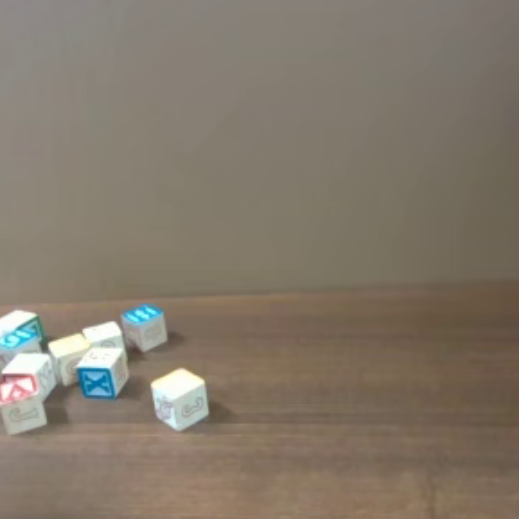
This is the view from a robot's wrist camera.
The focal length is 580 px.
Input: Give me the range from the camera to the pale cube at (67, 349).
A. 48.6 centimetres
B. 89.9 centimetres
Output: A. 48.6 centimetres
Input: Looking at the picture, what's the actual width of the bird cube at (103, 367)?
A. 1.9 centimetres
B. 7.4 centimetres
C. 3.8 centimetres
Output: C. 3.8 centimetres
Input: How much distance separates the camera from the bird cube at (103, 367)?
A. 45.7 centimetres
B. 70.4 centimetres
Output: A. 45.7 centimetres
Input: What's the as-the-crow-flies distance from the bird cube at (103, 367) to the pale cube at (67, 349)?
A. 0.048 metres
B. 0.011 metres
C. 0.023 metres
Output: A. 0.048 metres
